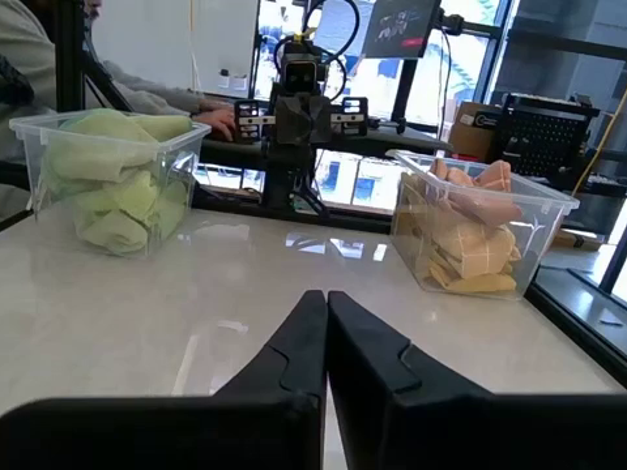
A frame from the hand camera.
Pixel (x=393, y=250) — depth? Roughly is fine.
72 centimetres
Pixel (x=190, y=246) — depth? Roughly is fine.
59 centimetres
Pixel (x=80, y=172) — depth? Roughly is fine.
47 centimetres
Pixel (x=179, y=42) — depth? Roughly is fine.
296 centimetres
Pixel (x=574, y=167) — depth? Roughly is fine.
235 centimetres
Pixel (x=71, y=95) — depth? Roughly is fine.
65 centimetres
